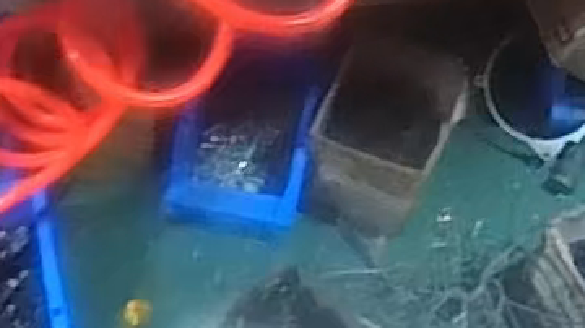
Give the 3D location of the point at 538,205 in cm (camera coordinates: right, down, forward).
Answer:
(23.1, 3.9, 91.4)

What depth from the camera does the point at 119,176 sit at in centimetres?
91.4

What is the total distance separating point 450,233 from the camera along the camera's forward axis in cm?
87.3

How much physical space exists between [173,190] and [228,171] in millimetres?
73

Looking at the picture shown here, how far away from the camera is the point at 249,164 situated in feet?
2.91

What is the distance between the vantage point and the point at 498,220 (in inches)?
35.06

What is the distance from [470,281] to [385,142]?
149 mm

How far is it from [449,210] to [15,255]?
1.266ft

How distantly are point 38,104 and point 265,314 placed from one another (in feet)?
0.76

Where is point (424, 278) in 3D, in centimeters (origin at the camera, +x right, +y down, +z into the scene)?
(11.5, 10.0, 84.6)

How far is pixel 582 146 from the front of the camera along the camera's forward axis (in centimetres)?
95.2

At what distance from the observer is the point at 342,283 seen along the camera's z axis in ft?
2.75

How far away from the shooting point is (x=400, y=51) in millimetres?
877

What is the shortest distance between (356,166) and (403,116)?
7.5cm

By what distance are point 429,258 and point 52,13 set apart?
1.325 feet

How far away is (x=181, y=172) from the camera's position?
32.69 inches

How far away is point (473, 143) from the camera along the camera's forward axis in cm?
90.8

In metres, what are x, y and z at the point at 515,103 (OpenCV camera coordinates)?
(0.217, -0.060, 0.943)
